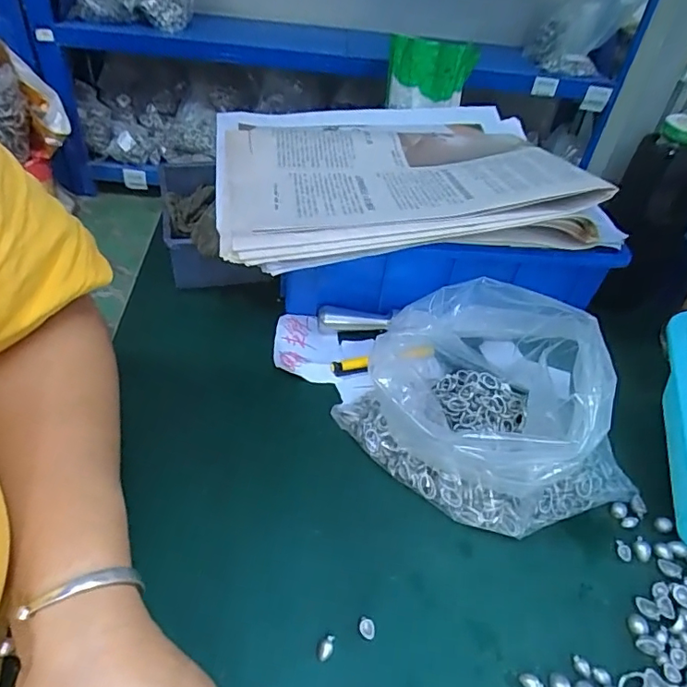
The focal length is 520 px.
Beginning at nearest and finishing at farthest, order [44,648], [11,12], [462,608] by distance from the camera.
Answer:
[44,648], [462,608], [11,12]

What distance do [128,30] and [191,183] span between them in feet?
6.00

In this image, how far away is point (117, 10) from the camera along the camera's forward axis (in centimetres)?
193.1

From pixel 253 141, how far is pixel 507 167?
0.23 metres

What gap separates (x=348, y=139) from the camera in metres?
0.49

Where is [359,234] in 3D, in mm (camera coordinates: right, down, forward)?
(11, -75, 352)

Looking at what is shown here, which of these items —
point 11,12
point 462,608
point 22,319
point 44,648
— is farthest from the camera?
point 11,12

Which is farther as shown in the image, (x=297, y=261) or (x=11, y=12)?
(x=11, y=12)

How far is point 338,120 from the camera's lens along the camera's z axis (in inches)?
20.71

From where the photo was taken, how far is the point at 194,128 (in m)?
2.06

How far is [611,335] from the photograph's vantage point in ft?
1.63

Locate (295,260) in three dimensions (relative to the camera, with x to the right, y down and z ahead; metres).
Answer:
(-0.032, -0.056, 0.351)

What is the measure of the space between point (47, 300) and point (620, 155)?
1.550ft

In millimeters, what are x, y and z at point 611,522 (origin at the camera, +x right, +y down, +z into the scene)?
(173, 115, 333)

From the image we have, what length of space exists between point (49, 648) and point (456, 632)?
196mm

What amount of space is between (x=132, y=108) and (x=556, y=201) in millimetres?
2255

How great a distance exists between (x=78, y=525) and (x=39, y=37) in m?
2.21

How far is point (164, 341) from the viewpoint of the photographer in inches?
16.41

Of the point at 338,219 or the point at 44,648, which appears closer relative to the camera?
the point at 44,648

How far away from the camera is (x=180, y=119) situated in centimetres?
210.6

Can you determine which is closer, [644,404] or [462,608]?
[462,608]

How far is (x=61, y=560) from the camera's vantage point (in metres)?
0.20

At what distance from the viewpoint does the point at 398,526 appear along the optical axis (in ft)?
1.04
